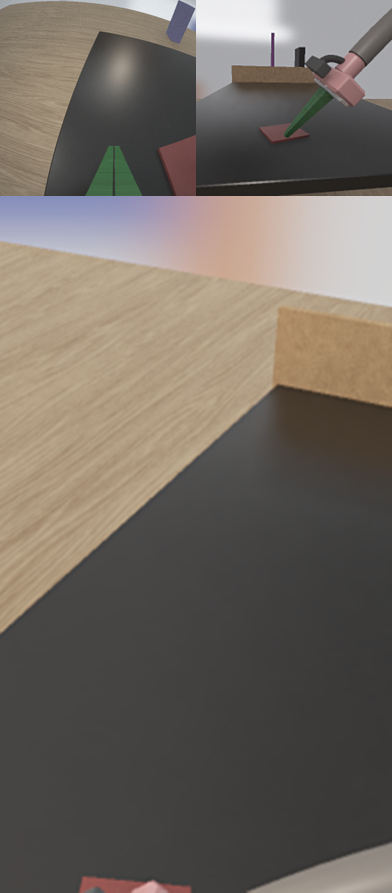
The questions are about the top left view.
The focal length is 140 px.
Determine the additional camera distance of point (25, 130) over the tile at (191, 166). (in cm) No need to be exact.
81
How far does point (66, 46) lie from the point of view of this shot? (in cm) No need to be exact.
175
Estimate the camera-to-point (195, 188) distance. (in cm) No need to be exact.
13
